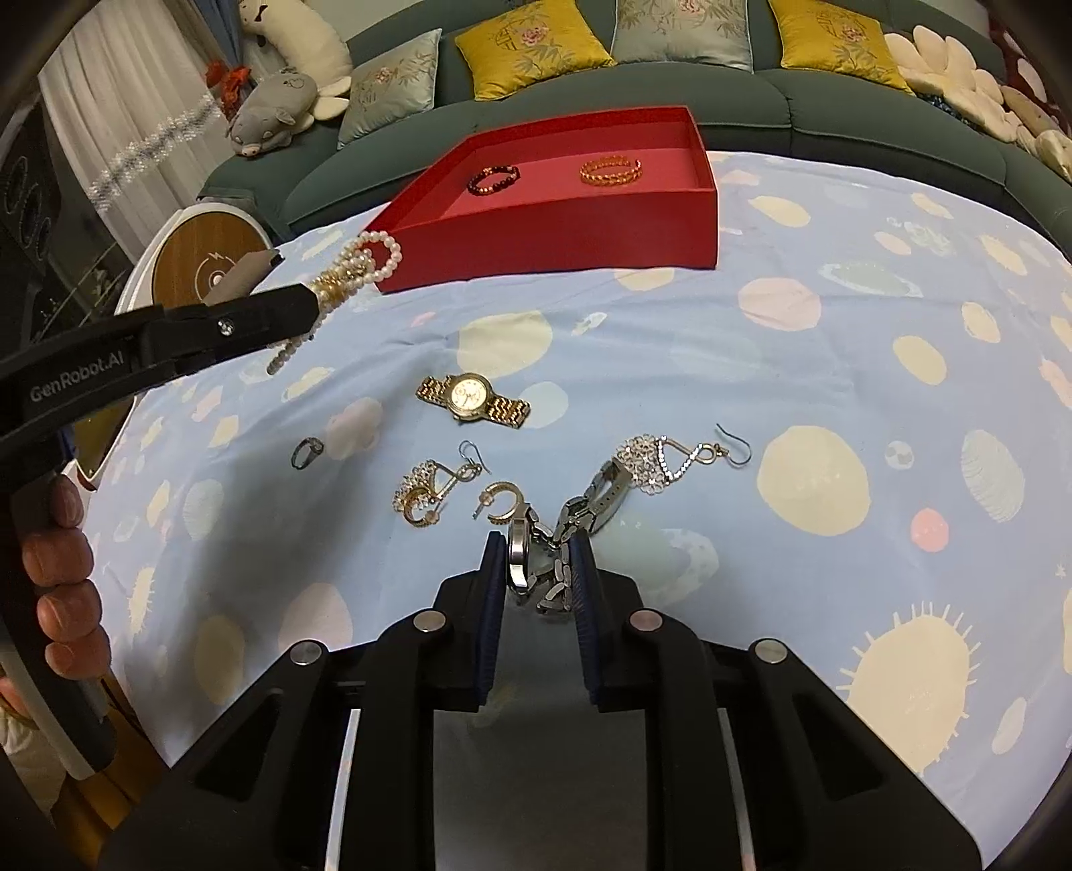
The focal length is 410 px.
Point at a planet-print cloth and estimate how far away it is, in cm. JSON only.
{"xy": [876, 327], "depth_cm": 15.4}
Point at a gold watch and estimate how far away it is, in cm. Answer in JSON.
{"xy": [467, 394], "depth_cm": 19.0}
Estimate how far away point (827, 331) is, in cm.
16.2
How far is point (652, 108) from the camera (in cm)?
29.7
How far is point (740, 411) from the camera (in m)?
0.15
